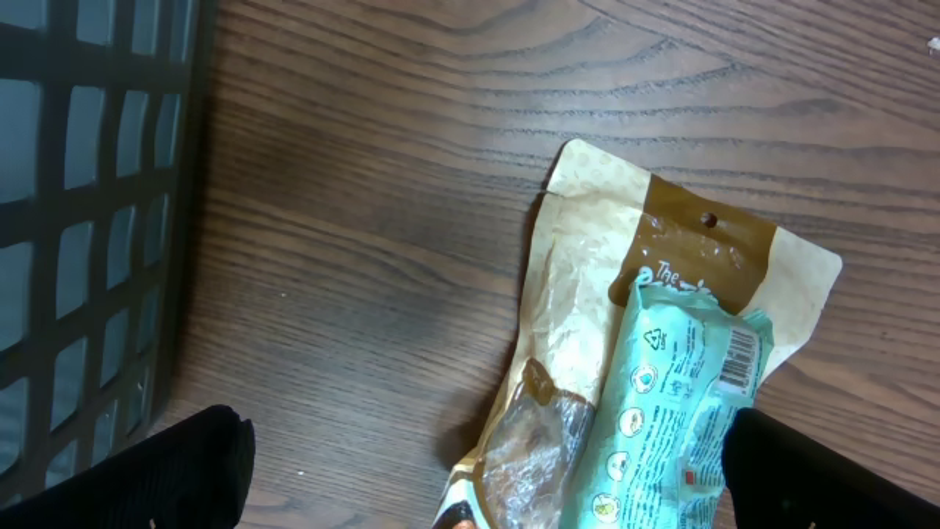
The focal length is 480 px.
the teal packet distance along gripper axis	9.7 cm
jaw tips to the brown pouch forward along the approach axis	12.7 cm
